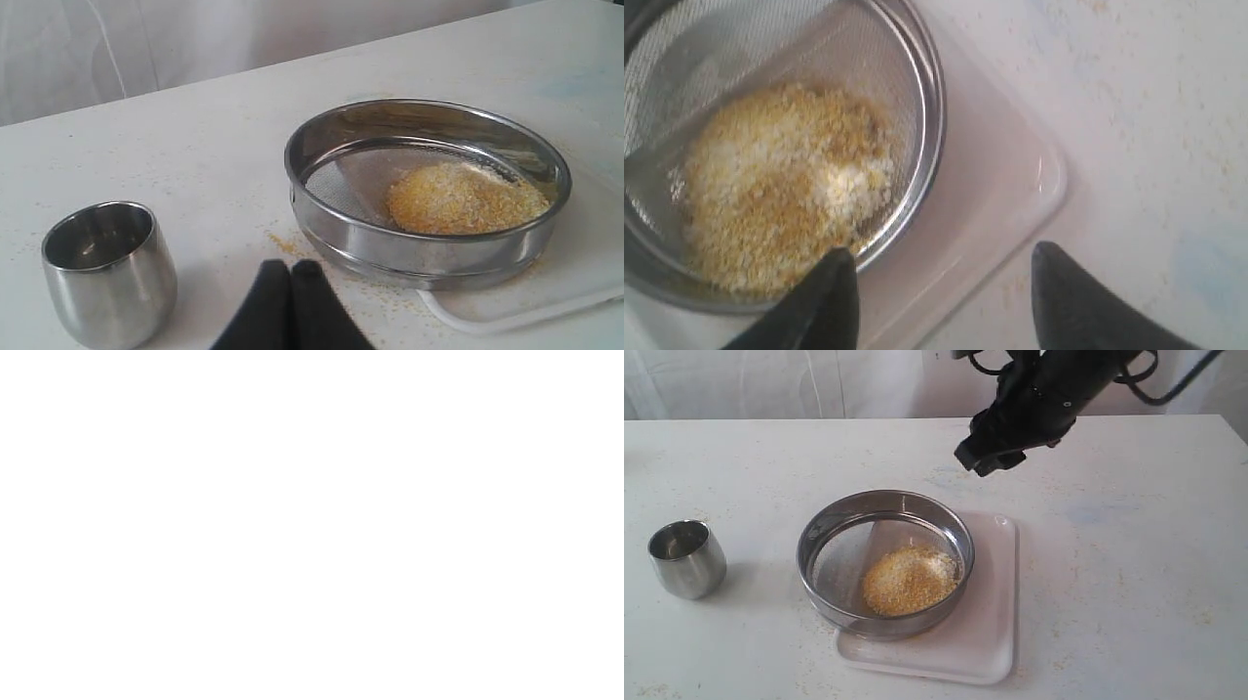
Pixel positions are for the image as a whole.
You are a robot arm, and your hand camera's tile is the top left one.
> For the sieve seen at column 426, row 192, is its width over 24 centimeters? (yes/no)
no
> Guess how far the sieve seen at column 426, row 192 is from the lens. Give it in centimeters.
approx. 45.0 centimeters
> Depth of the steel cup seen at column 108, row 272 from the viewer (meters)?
approx. 0.306 meters
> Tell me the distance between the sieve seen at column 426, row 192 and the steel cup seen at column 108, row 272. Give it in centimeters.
approx. 26.5 centimeters
